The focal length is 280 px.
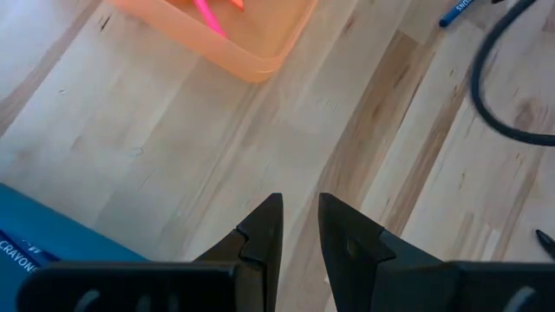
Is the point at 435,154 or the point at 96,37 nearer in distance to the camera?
the point at 96,37

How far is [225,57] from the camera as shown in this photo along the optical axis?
20.7cm

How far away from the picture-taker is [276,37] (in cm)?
24.4

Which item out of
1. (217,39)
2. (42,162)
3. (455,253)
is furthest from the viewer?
(455,253)

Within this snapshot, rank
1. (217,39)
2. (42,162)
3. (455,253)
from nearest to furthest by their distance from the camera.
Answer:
(217,39) → (42,162) → (455,253)

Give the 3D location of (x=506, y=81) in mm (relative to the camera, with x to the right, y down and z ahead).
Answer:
(224, -76, 275)

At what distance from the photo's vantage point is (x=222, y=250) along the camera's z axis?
0.063 m

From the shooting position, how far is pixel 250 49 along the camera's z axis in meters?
0.240

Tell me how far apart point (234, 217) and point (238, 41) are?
148 mm

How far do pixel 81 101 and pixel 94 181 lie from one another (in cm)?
6.3

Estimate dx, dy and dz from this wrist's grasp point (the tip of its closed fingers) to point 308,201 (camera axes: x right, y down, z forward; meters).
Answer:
(0.014, 0.017, 0.126)

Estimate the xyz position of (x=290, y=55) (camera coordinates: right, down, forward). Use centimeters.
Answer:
(0.9, -9.0, 24.5)

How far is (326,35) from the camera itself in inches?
9.93

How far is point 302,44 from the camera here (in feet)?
0.815

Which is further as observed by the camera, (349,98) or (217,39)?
(349,98)

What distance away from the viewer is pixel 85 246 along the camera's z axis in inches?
6.67

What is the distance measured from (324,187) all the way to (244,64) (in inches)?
4.64

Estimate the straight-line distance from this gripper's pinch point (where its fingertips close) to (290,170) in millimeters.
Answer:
127

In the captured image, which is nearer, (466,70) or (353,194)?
(353,194)

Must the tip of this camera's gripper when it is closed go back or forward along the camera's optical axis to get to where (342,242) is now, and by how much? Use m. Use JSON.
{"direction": "back", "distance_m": 0.034}

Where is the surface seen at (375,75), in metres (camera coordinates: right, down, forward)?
(0.088, -0.076, 0.256)

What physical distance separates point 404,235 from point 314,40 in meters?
0.190

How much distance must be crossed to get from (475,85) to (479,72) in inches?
0.58

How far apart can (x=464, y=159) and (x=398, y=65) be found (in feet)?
0.353

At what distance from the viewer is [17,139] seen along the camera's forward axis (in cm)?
20.7

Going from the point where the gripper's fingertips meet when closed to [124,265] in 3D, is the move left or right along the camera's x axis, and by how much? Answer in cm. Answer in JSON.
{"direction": "left", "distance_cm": 3.0}

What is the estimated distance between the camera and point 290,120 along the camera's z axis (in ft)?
0.787
